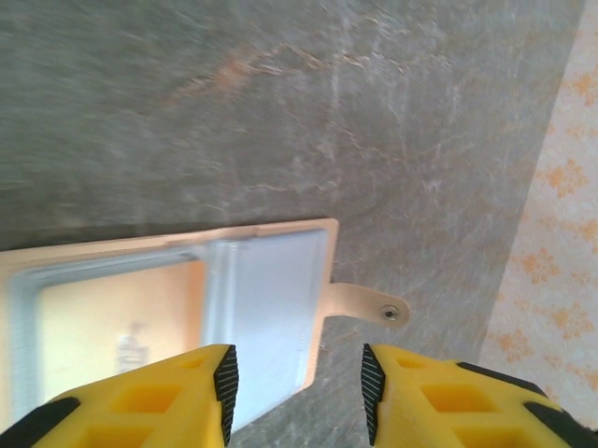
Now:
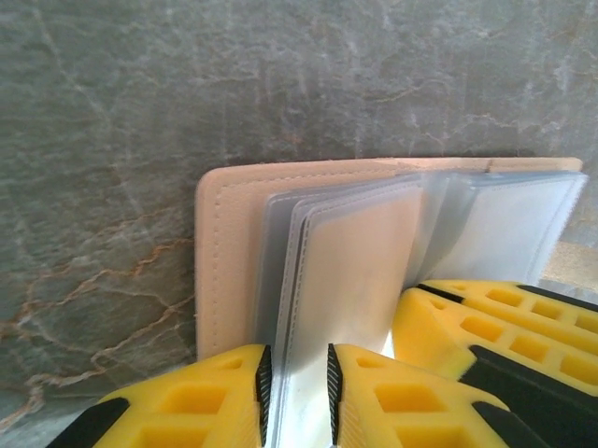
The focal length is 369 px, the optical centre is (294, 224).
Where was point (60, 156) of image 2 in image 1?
out of view
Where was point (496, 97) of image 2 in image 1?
[268, 171]
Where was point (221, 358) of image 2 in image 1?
on the gripper
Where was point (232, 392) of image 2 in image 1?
on the gripper
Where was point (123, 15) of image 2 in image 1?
out of view
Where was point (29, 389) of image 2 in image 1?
out of view
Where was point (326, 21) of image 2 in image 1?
[88, 139]
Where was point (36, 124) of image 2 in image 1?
out of view
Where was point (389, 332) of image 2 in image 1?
hidden
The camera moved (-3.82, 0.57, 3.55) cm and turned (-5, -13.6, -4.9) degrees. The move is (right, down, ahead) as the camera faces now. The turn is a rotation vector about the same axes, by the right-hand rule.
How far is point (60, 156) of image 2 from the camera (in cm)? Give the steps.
Match in image 1: out of view, so can't triangulate
Depth by eye ≈ 6.3 cm
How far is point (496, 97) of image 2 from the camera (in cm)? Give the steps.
Match in image 1: (268, 171)
Lens distortion: small
Corrected for the turn = (268, 171) rotated by (5, 13.6, 4.9) degrees = (363, 138)
Parallax in x = 363 - 496 = -133 px
Pixels from centre = 363 - 294 = 69 px
Depth = (focal length * move right - pixels from centre * move ahead) / parallax = (369 * (-3.82) - 69 * 3.55) / (-133) = (-1409.58 - 244.95) / (-133) = -1654.53 / (-133) = 12.4 cm
